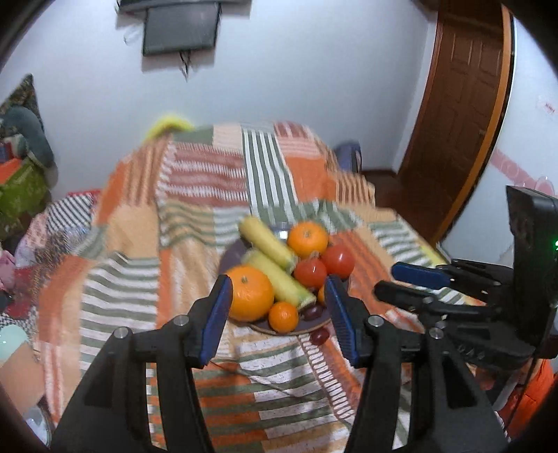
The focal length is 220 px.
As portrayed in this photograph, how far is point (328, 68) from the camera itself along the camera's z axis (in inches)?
44.80

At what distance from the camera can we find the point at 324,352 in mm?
219

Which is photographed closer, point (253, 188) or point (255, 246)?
point (255, 246)

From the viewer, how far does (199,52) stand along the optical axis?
81.4 centimetres

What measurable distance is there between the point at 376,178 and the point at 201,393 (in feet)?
7.325

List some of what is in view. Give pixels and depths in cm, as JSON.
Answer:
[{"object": "patchwork-covered table", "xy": [195, 194], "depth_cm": 40.2}]

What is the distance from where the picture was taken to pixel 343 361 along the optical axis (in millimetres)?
210

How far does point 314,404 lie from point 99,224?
51.3cm

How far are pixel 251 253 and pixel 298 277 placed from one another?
0.073 meters

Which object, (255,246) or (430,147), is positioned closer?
(255,246)

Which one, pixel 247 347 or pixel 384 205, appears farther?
pixel 384 205

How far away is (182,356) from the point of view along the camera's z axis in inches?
2.23

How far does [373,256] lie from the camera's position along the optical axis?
35.3cm

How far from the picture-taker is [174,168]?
41.2 cm

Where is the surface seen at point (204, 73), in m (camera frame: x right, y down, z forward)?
(-0.415, -0.836, 0.909)

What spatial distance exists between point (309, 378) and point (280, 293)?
0.373ft

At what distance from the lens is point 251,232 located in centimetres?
32.4

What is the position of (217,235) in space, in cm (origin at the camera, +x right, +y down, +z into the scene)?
(-10.8, 1.9, 36.0)
